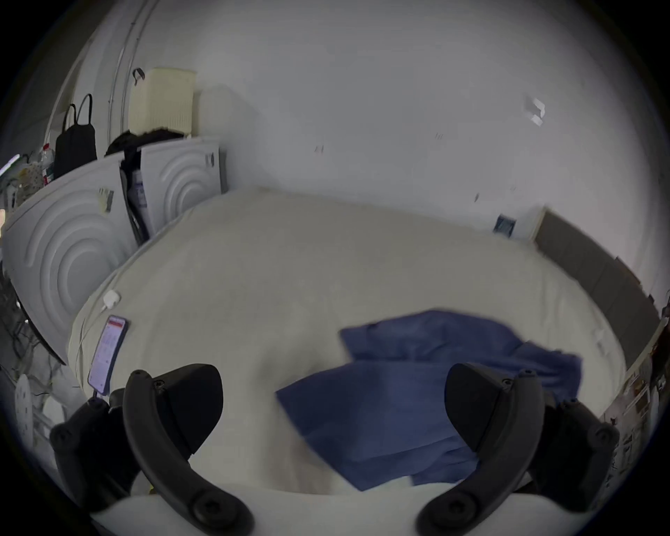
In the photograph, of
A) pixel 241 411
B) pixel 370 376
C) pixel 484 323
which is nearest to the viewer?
pixel 241 411

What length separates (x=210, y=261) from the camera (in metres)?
0.425

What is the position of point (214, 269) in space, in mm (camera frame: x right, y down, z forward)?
(-278, 1, 403)

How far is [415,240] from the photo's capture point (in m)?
0.639

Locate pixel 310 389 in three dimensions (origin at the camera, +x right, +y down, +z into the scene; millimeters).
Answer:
(-32, 156, 224)

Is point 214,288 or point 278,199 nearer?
point 214,288

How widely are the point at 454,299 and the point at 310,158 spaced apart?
1014 mm

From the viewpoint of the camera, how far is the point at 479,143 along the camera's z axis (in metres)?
0.796

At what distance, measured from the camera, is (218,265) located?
16.29 inches

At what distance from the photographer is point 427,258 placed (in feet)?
1.805

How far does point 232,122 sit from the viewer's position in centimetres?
90.7

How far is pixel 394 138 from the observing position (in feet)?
2.915

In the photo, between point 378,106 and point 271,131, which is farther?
point 271,131

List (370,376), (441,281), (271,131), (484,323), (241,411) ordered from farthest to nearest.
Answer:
1. (271,131)
2. (441,281)
3. (484,323)
4. (370,376)
5. (241,411)

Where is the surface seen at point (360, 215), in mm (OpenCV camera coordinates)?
(103, -220, 790)

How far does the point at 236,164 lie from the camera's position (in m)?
1.061

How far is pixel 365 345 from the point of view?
0.963ft

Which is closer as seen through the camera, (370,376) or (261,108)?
(370,376)

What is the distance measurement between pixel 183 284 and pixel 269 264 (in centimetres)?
20.5

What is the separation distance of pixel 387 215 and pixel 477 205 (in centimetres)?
70.7

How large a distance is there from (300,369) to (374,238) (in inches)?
18.31

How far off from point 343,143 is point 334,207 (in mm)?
430

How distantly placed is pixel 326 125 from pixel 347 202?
46.9 cm
